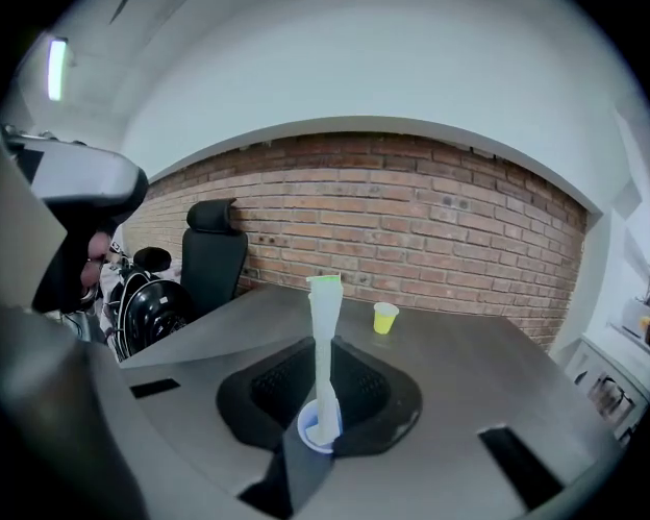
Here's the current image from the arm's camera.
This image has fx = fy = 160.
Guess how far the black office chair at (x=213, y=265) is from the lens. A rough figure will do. The black office chair at (x=213, y=265) sits about 0.62 m away.
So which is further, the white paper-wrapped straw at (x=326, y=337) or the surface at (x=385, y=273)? The surface at (x=385, y=273), I'd say.
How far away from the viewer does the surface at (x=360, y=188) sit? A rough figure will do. Around 0.54 m.
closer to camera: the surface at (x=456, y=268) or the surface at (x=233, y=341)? The surface at (x=233, y=341) sits closer.
